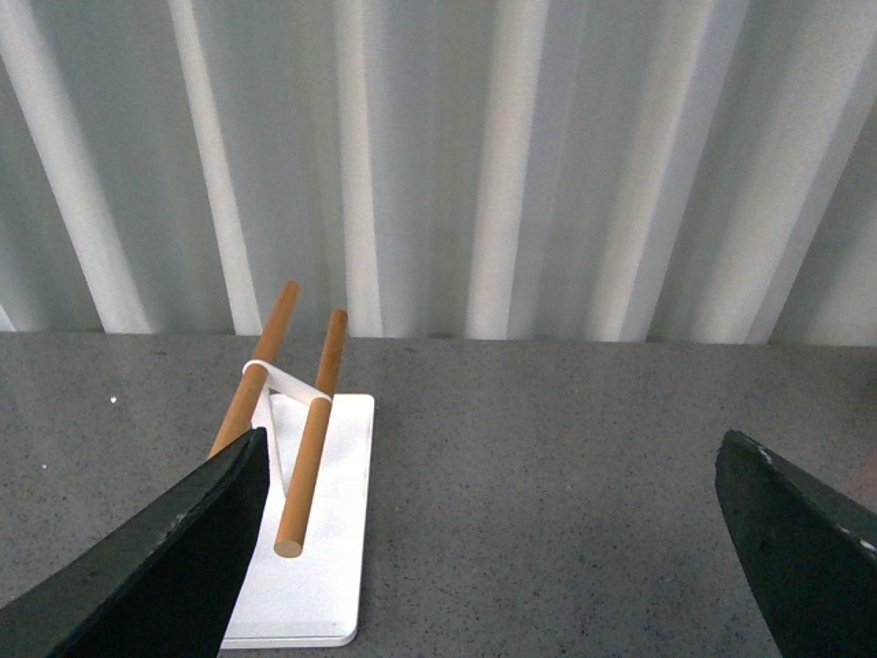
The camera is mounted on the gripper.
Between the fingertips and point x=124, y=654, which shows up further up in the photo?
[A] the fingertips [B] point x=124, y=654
A

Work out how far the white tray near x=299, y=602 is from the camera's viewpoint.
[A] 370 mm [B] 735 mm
A

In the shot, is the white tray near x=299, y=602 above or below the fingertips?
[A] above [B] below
B

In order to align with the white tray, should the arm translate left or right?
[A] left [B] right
A

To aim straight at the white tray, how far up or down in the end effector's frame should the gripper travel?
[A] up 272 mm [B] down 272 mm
B

